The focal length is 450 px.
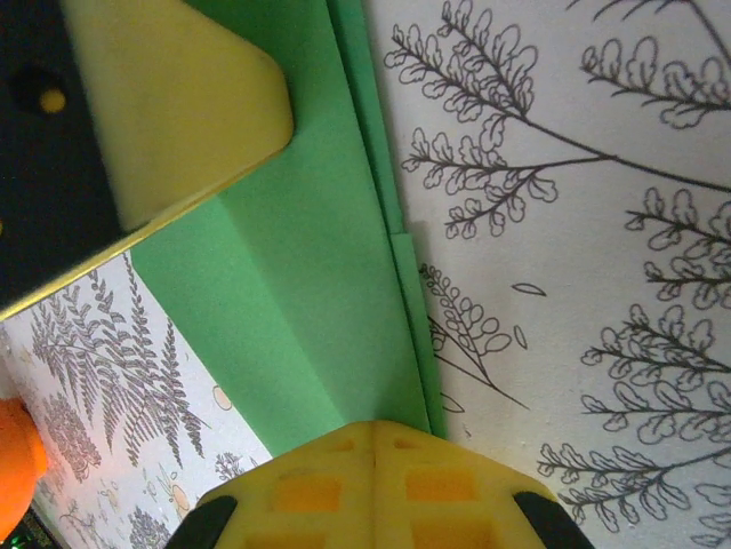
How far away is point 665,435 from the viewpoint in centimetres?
6.1

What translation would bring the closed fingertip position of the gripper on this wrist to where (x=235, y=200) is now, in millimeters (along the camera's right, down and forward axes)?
(-31, -52, 7)

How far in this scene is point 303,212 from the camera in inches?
3.48

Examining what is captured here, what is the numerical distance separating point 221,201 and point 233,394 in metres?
0.054

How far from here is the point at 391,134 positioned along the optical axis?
7.5 centimetres

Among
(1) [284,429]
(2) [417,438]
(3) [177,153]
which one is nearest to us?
(3) [177,153]

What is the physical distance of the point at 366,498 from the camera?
0.205ft

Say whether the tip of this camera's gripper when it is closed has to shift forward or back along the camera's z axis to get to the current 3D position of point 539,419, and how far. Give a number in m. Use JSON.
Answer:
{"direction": "back", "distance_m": 0.022}

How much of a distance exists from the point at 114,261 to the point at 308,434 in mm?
94

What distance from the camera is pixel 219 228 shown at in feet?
0.352

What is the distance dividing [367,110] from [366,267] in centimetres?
2.7

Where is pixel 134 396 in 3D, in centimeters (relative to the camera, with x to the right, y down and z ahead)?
(-9.0, 4.7, 17.0)

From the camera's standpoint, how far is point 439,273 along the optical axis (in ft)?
0.249

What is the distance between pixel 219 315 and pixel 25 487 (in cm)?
25.5

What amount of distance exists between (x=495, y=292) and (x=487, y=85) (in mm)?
31

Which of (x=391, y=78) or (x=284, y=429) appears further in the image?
(x=284, y=429)

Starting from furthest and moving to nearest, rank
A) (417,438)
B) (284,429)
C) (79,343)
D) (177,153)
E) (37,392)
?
(37,392) > (79,343) > (284,429) > (417,438) > (177,153)

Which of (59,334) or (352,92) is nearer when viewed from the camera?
(352,92)

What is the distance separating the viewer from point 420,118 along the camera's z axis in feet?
0.233

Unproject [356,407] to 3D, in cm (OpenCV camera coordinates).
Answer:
(-0.3, 2.8, 9.4)

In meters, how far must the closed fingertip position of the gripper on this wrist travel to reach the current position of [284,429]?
0.030

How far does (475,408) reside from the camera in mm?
78

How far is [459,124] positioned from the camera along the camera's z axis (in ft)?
0.221

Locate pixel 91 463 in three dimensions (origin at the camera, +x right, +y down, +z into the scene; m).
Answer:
(-0.142, 0.097, 0.226)

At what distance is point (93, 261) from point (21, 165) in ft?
0.044

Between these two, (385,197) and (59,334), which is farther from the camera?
(59,334)

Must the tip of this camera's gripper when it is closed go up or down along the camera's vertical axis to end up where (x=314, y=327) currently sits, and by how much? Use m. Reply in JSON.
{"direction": "up", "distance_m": 0.024}
